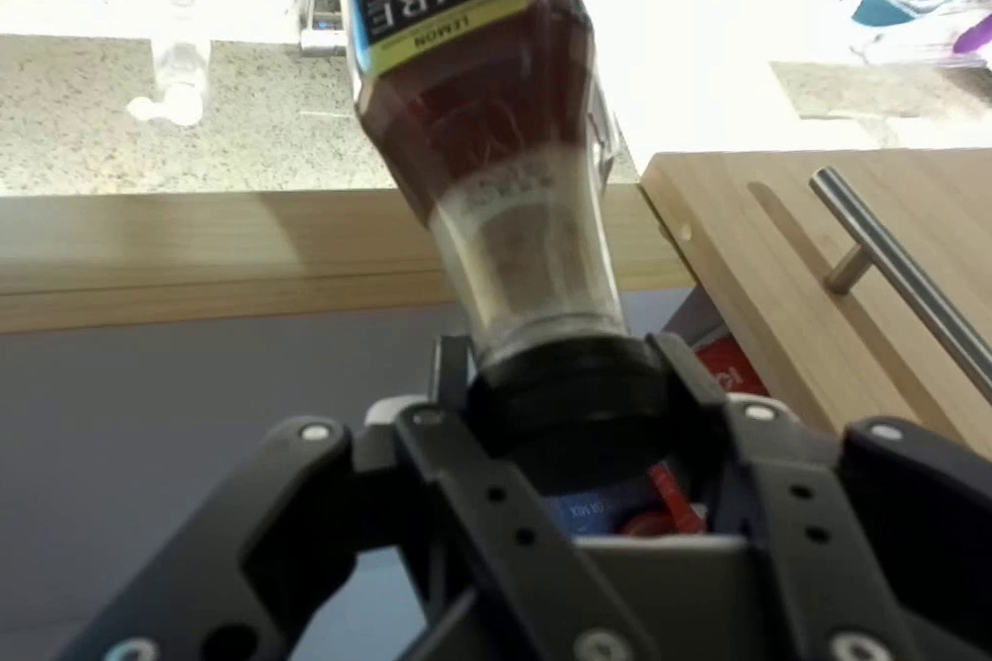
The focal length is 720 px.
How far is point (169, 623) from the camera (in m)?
0.081
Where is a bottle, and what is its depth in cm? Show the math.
Position in the image: (469, 24)
Edge pixels: (387, 165), (594, 142)
Span in pixels = √((594 - 387)² + (165 - 142)²) = 208 px
Actual span ≈ 4.8 cm
Distance = focal length · actual span / span in pixels = 720 · 4.8 / 208 = 16.6 cm
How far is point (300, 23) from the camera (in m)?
0.793
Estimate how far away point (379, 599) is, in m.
0.471
